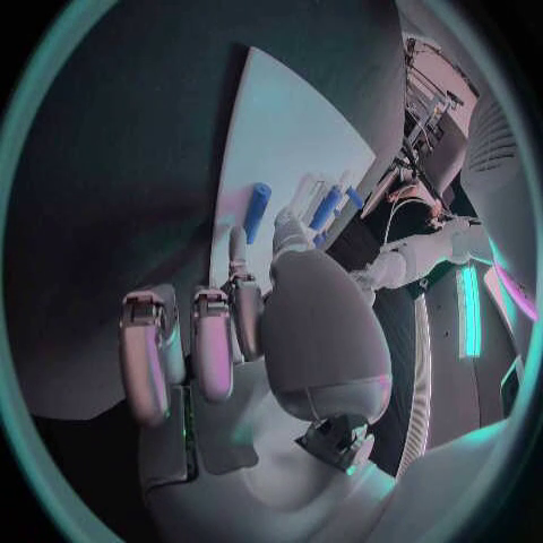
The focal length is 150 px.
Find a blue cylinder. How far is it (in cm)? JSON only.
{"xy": [333, 198], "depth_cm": 18.4}
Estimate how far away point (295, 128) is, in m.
0.102
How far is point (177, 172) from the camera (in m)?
0.072
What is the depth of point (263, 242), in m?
0.202
